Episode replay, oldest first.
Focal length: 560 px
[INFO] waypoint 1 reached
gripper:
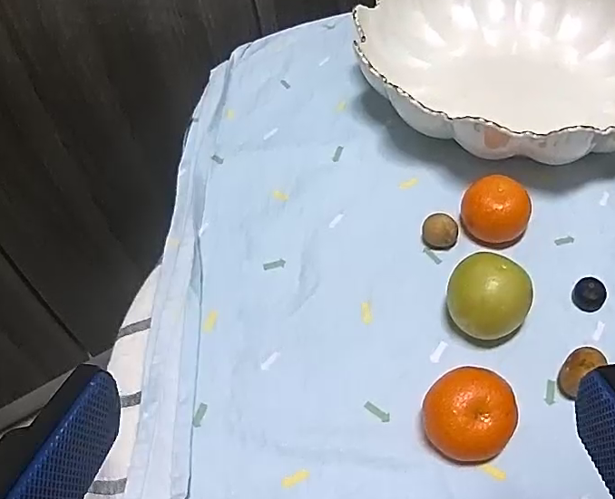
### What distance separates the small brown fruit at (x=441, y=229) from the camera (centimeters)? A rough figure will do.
34 cm

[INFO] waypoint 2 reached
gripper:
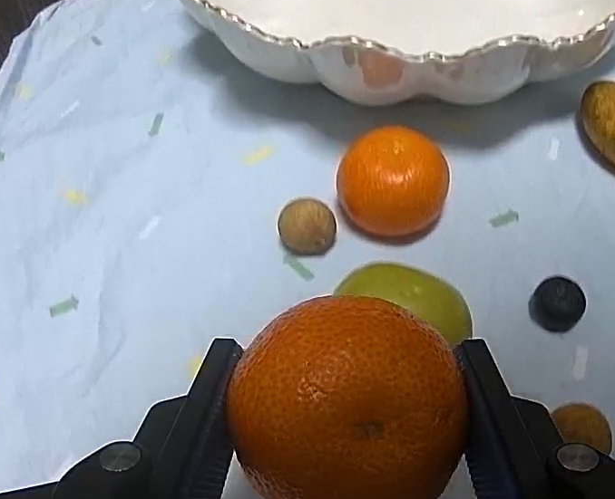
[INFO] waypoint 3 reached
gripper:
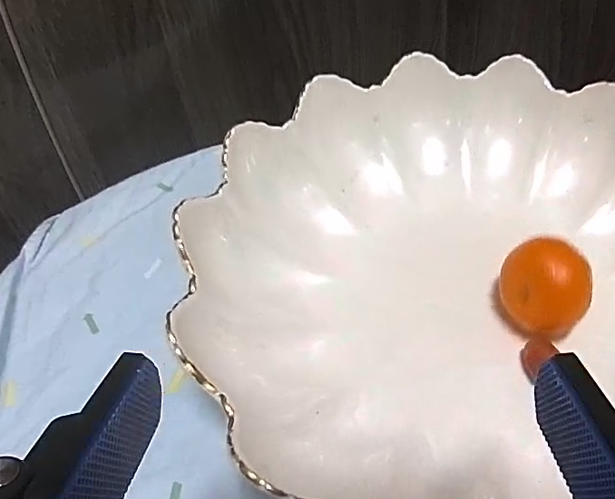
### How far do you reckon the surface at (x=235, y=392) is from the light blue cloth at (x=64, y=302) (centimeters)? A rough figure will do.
15 cm

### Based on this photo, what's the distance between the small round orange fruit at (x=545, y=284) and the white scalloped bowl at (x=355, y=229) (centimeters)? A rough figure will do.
11 cm

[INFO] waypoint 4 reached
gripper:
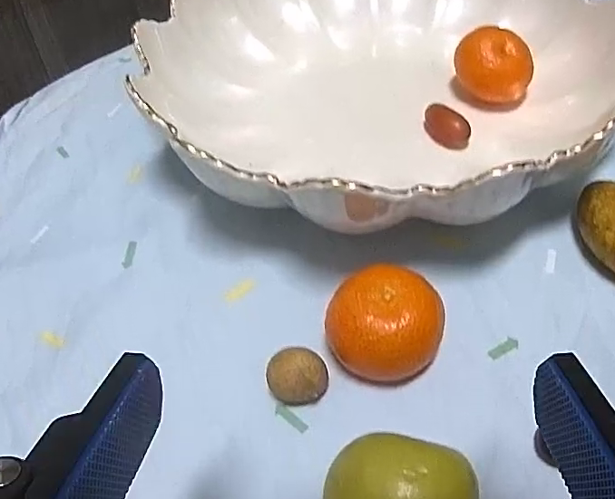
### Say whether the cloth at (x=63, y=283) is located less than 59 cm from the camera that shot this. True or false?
True

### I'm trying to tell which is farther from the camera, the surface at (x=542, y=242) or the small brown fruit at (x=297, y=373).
The surface at (x=542, y=242)

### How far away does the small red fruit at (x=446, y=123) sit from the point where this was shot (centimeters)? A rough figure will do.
28 cm

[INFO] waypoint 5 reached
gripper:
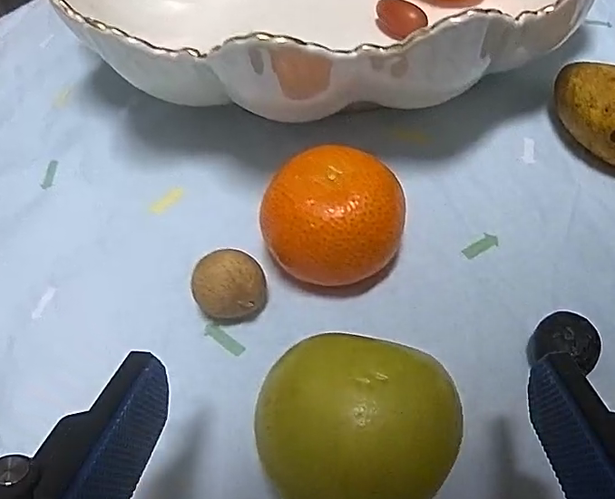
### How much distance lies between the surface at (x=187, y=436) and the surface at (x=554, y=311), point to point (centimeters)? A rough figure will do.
11 cm

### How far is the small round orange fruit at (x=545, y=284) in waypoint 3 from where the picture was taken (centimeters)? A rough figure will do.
23 cm

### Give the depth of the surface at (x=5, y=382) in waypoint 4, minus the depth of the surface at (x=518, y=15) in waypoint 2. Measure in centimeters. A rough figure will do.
-8 cm

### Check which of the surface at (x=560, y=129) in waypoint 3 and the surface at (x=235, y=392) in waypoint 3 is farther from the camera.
The surface at (x=560, y=129) in waypoint 3

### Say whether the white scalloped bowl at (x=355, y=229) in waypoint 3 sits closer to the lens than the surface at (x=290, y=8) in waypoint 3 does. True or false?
True

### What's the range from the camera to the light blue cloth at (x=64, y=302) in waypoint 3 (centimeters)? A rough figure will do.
30 cm

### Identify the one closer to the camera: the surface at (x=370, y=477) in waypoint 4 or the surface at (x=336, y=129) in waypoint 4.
The surface at (x=370, y=477) in waypoint 4

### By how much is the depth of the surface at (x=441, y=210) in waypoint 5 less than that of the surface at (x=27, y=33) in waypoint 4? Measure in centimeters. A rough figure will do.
21 cm

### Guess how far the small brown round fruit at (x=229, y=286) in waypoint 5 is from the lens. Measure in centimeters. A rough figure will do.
16 cm

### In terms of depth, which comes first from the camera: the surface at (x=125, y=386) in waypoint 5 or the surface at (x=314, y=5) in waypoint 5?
The surface at (x=125, y=386) in waypoint 5

